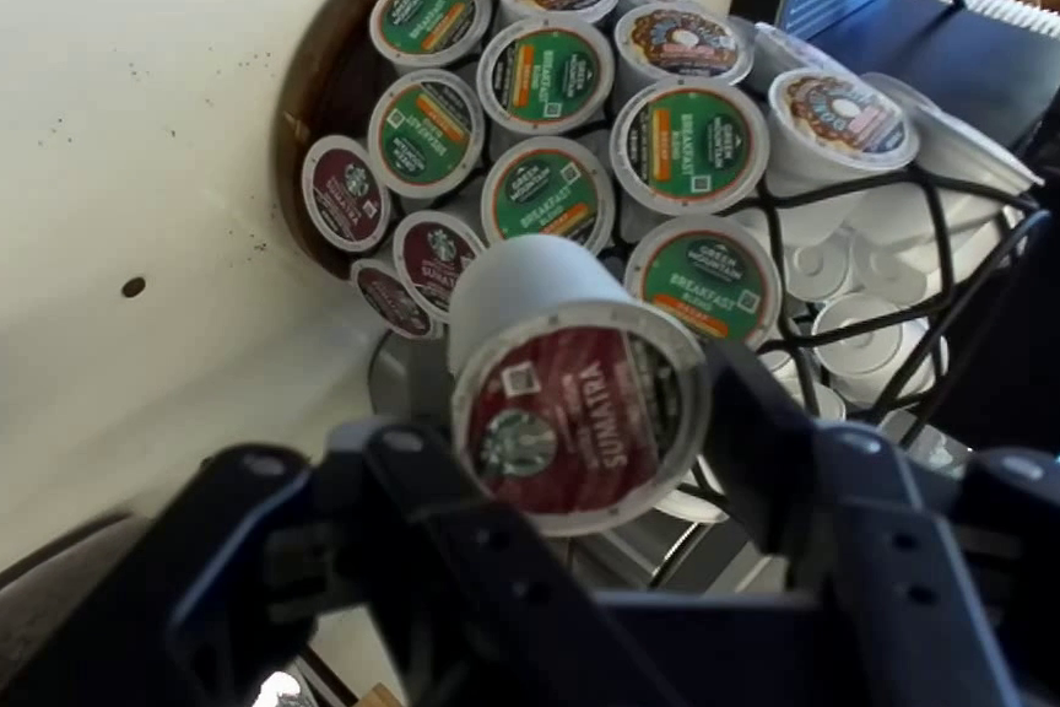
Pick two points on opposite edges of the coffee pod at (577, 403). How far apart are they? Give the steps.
Real span ≈ 5.4 cm
Opposite edges: (453, 305), (678, 482)
Apparent span = sqrt((678 - 453)^2 + (482 - 305)^2) = 286 px
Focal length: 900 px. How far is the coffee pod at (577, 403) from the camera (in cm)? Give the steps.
Depth = focal length * real span / apparent span = 900 * 5.4 / 286 = 17.0 cm
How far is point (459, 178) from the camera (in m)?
0.342
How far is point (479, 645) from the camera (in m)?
0.084
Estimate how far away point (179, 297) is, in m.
0.422
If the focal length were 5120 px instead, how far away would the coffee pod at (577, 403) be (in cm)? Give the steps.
Depth = focal length * real span / apparent span = 5120 * 5.4 / 286 = 96.7 cm
